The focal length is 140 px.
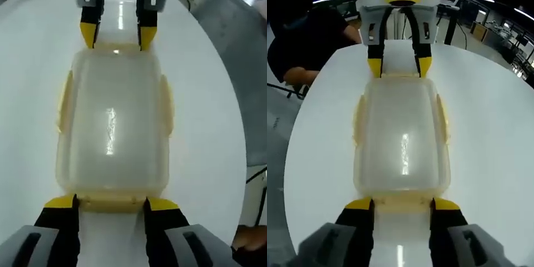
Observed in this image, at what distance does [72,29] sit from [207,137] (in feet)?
0.87

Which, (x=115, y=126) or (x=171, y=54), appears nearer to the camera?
(x=115, y=126)

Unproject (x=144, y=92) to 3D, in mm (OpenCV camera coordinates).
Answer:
(12, -43, 139)

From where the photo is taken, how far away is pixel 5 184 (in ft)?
0.32

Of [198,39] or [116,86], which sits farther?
[198,39]

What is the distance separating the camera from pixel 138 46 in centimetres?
16.4

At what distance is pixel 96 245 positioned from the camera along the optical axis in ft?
0.34

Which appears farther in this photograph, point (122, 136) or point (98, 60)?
point (98, 60)

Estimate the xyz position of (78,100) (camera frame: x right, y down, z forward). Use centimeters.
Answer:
(-5.4, -3.3, 12.5)

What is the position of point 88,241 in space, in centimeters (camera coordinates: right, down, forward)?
(-4.1, 11.3, 10.2)

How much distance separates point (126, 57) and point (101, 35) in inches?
2.77

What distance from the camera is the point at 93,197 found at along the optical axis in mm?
101

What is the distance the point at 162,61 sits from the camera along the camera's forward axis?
16.9 cm

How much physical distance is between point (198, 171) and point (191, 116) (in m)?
0.07

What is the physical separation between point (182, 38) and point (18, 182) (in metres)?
0.34

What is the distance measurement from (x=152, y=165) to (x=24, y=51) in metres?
0.26

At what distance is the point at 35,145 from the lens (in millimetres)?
116

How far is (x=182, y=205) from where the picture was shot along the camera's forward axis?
127mm

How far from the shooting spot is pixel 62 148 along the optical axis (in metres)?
0.12

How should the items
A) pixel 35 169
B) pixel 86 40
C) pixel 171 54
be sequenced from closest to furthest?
pixel 35 169, pixel 86 40, pixel 171 54

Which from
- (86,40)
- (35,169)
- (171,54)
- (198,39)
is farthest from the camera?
(198,39)

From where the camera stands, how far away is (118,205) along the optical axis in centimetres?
10.5

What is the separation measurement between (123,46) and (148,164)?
0.508 feet
